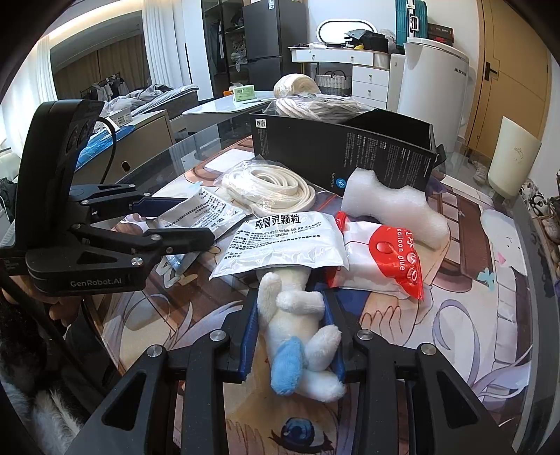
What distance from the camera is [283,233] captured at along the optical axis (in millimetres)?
136

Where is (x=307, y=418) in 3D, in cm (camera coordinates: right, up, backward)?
(0.9, -9.2, -8.5)

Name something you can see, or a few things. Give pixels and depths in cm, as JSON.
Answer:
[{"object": "white plush toy", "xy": [298, 321], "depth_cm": 9.6}, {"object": "foam block", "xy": [391, 209], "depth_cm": 15.1}, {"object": "red-topped glue pouch", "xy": [395, 259], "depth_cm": 12.4}]

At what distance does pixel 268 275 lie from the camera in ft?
0.348

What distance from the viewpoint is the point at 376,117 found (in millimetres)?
220

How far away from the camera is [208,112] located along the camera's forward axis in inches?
37.56

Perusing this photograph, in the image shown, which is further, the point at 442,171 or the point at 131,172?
the point at 131,172

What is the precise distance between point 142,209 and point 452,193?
1.145 ft

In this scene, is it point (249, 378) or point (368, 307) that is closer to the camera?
point (249, 378)

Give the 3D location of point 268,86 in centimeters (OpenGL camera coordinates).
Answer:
(-24.9, 175.9, -194.9)

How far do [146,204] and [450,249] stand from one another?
0.276 m

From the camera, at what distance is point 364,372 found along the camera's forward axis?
6.2cm

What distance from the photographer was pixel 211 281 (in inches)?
5.75

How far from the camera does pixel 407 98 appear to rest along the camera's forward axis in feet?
1.007

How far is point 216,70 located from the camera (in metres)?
2.110

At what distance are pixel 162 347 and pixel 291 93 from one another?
0.539 meters

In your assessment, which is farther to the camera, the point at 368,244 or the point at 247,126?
the point at 247,126

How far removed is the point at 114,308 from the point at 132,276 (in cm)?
7.4
